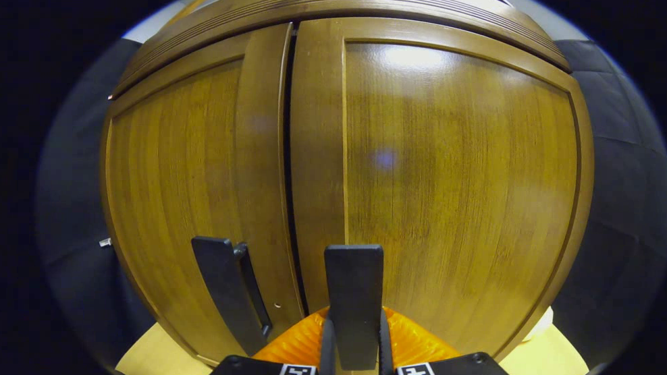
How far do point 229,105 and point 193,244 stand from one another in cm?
10.6

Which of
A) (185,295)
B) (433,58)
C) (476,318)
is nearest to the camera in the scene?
(433,58)

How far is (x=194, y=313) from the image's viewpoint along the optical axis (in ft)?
0.566

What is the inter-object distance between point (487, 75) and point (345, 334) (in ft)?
0.721

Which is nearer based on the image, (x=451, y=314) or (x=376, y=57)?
(x=376, y=57)

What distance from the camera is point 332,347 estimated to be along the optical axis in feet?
0.256

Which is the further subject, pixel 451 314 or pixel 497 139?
pixel 451 314

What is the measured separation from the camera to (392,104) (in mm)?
119

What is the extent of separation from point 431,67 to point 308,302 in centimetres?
21.1

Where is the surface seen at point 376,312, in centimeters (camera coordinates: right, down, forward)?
(2.2, 7.8, 9.8)

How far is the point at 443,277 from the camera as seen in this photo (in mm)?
132

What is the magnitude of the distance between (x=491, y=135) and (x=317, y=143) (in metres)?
0.115

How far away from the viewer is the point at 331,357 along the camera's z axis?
6.8cm

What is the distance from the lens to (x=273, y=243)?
0.140 meters

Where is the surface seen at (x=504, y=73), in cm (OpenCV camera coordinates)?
(12.3, -10.6, 10.3)

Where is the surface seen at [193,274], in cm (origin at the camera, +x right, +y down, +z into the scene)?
(-13.7, 8.7, 15.9)

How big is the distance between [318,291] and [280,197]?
0.081 m

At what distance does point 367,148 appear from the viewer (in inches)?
4.90

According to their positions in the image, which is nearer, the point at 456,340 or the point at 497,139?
the point at 497,139

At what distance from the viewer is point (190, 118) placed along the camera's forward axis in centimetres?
13.6

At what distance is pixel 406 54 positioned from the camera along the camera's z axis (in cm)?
11.2

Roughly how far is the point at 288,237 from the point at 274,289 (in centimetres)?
5.4

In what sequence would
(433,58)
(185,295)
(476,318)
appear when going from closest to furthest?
1. (433,58)
2. (476,318)
3. (185,295)
